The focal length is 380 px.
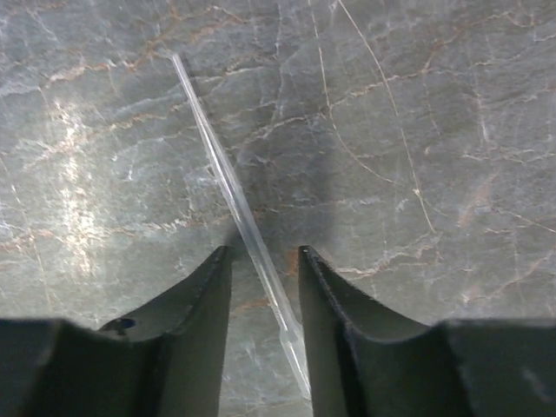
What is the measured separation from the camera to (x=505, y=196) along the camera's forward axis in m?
0.160

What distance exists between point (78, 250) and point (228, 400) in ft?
0.322

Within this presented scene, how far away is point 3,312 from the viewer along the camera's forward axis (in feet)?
0.491

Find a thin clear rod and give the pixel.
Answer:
(223, 169)

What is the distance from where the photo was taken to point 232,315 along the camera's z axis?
0.532 feet

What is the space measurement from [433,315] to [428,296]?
0.011 metres

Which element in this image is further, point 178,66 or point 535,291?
point 535,291

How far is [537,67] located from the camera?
0.144m

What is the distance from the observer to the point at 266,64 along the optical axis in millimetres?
132

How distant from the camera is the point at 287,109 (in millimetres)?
138

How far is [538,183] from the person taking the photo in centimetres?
16.0

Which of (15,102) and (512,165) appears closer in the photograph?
(15,102)

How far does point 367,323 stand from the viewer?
75mm

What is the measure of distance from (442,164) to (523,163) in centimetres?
3.5

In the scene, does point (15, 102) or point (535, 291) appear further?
point (535, 291)

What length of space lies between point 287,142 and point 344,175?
2.6cm

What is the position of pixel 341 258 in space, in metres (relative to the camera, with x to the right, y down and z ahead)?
(0.027, 0.021, 0.160)

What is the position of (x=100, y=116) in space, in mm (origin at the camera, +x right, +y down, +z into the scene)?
(-63, -33, 131)
